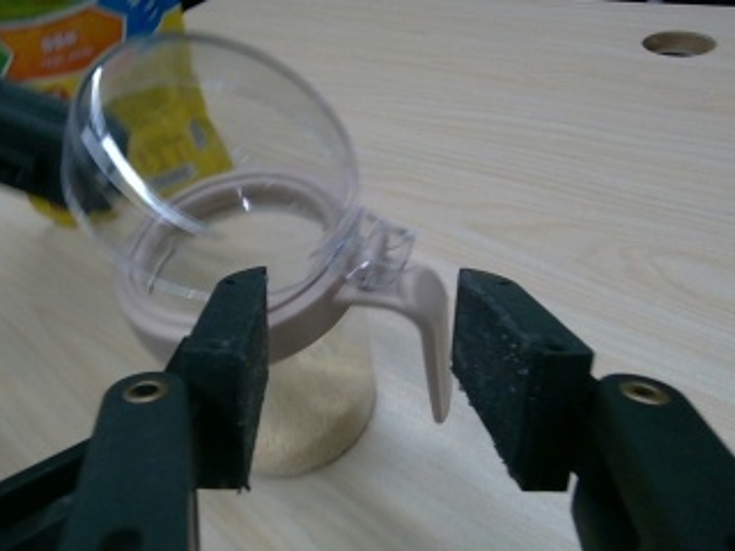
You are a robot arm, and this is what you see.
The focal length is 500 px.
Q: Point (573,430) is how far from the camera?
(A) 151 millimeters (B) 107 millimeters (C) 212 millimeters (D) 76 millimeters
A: (D) 76 millimeters
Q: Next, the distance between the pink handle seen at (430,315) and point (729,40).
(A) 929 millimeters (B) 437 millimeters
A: (B) 437 millimeters
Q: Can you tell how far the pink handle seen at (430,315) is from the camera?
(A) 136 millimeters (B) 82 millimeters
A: (A) 136 millimeters
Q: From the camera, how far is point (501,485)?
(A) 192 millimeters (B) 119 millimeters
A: (A) 192 millimeters
